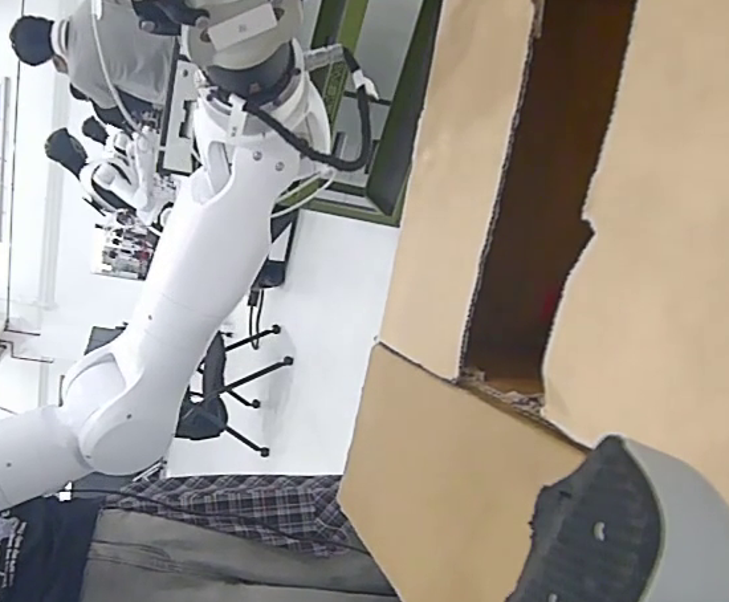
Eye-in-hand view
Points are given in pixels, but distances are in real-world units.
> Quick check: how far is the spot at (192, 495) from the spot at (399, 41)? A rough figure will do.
159 cm.
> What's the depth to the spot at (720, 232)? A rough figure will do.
21 cm.
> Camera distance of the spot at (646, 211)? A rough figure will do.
23 cm.
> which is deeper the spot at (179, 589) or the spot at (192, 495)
The spot at (192, 495).
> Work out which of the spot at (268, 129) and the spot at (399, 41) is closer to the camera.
The spot at (268, 129).
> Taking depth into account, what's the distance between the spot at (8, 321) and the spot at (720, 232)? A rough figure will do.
707 cm.
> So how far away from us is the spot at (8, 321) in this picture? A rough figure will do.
615 cm.
